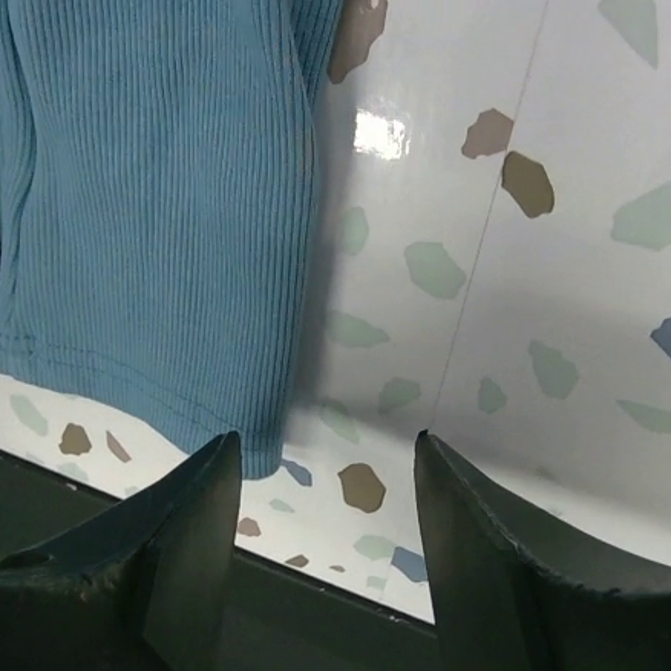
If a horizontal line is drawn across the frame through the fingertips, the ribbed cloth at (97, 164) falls above it.
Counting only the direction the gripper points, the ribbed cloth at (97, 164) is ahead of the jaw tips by 5.1cm.
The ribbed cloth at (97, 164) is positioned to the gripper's left.
